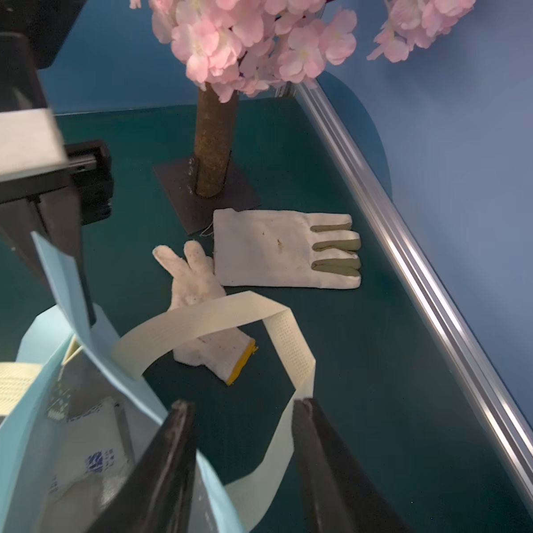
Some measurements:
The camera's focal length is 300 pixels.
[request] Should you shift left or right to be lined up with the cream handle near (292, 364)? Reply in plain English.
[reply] Relative to my fingers, the cream handle near (292, 364) is on my right.
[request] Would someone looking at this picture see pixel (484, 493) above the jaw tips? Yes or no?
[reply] No.
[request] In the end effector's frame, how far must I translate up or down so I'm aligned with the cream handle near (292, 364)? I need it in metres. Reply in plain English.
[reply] The up/down move of the end effector in its own frame that lines it up with the cream handle near (292, 364) is 0.038 metres down.
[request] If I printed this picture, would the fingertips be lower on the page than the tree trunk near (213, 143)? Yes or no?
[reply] Yes.
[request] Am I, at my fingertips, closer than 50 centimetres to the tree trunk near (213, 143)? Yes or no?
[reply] yes
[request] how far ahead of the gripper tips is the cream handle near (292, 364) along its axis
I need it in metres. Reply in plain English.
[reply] The approach-axis offset between the TCP and the cream handle near (292, 364) is 0.060 metres.
